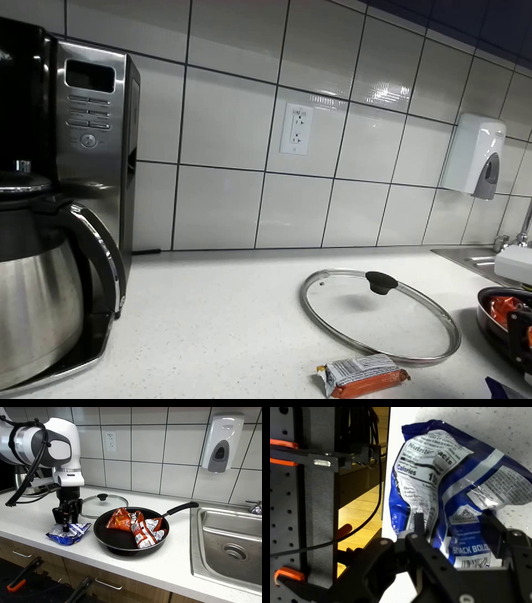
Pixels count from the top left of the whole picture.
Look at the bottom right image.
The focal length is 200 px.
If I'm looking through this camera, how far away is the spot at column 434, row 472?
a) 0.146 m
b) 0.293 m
a
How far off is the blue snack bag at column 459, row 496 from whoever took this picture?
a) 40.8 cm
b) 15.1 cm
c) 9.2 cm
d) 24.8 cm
b
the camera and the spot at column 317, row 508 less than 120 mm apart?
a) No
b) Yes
a
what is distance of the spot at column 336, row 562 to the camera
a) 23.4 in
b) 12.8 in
b
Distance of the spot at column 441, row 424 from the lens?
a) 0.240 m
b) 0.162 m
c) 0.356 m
b
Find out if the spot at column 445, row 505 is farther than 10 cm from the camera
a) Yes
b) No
a
